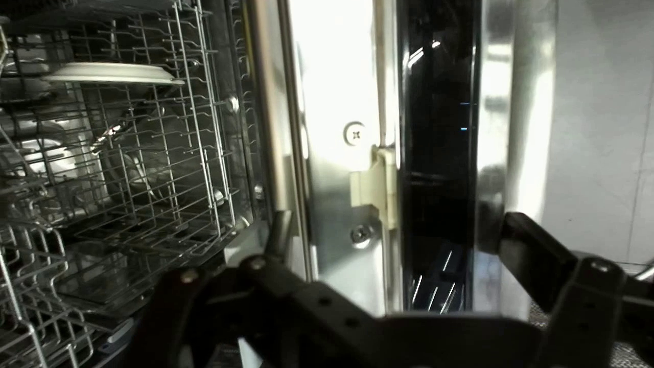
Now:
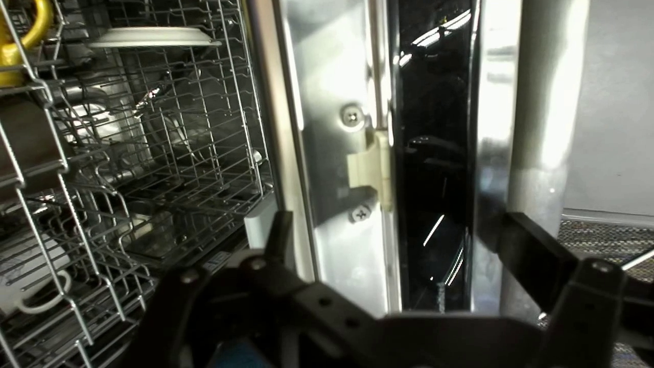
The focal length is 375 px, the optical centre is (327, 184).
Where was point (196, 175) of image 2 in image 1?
[153, 214]
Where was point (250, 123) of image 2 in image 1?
[211, 162]
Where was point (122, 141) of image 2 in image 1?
[77, 177]
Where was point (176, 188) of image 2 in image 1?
[130, 228]
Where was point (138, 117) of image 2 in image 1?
[95, 154]
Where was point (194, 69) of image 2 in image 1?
[156, 107]
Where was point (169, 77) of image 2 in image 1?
[130, 114]
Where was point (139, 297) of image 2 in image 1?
[68, 346]
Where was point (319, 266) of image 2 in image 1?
hidden
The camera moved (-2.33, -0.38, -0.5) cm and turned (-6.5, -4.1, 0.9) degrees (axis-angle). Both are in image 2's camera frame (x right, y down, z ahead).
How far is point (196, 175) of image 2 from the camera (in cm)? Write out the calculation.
In image 1: (153, 214)
Lens distortion: small
Without the rotation = (153, 214) rotated by (6.5, 4.1, -0.9) degrees = (185, 174)
Shift in x = 185 - 196 = -11 px
Pixels from centre = 185 - 327 = -142 px
Depth = (focal length × move right - pixels from centre × move ahead) / shift = (375 × (-2.33) - (-142) × (-0.5)) / (-11) = (-873.75 - 71) / (-11) = -944.75 / (-11) = 85.9 cm
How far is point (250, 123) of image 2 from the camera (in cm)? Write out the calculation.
In image 1: (211, 162)
Lens distortion: small
Without the rotation = (211, 162) rotated by (6.5, 4.1, -0.9) degrees = (238, 121)
Shift in x = 238 - 250 = -12 px
Pixels from centre = 238 - 327 = -89 px
Depth = (focal length × move right - pixels from centre × move ahead) / shift = (375 × (-2.33) - (-89) × (-0.5)) / (-12) = (-873.75 - 44.5) / (-12) = -918.25 / (-12) = 76.5 cm
